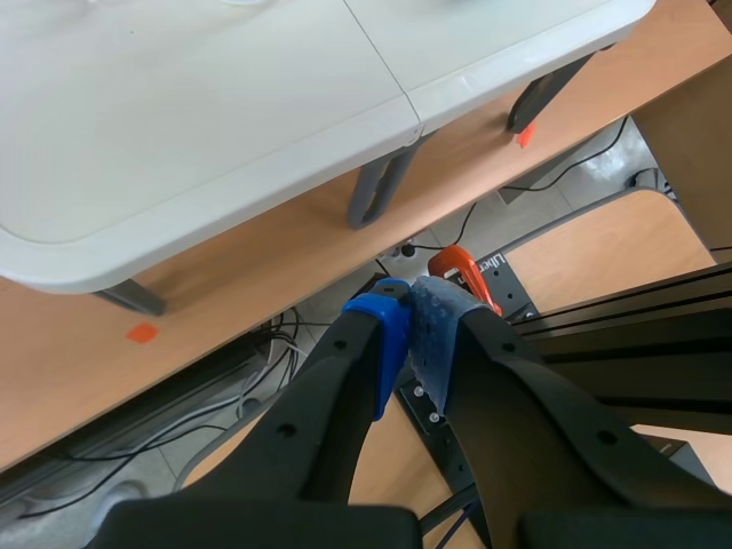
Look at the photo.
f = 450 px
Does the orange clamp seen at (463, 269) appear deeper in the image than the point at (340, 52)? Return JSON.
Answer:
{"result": true}
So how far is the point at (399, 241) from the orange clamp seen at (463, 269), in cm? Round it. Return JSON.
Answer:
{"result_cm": 8}
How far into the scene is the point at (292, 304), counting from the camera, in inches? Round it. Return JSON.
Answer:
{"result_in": 19}
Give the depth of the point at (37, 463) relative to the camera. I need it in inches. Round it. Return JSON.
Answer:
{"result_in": 22}
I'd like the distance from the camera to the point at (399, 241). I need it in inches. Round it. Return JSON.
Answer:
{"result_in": 21}
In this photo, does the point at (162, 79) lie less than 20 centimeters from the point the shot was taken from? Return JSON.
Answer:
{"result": false}
